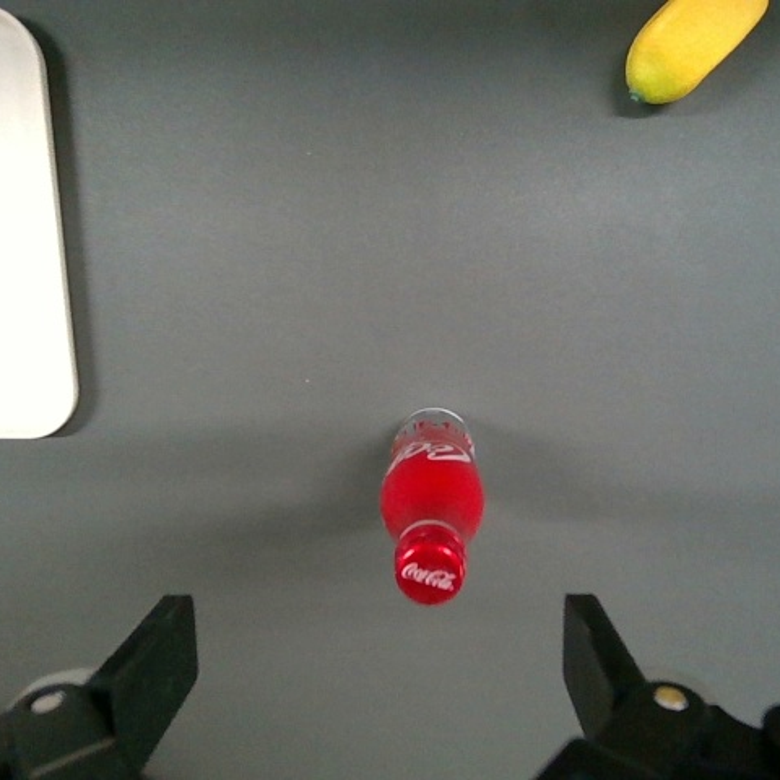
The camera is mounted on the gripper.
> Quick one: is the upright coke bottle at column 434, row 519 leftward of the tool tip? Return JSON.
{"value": false}
